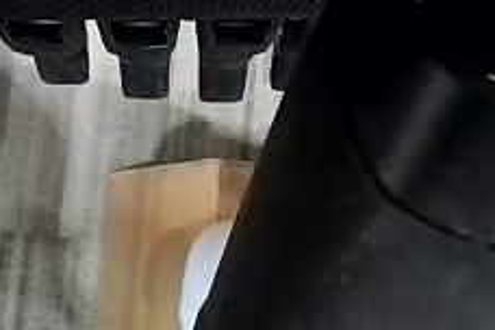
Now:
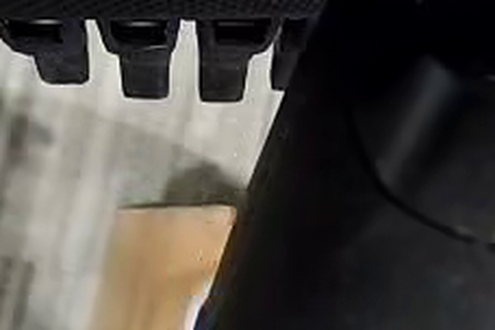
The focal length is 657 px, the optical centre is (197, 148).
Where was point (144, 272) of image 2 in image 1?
[145, 231]
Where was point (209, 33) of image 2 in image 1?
on the gripper
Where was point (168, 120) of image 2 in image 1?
hidden
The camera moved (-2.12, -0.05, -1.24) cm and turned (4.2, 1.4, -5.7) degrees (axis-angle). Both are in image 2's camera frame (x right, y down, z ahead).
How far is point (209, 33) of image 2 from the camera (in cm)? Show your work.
In image 1: it moves with the camera, so can't triangulate
Depth by eye ~ 13.7 cm
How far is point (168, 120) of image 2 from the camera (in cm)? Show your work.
In image 1: hidden, so can't triangulate
Depth by eye ~ 64.8 cm
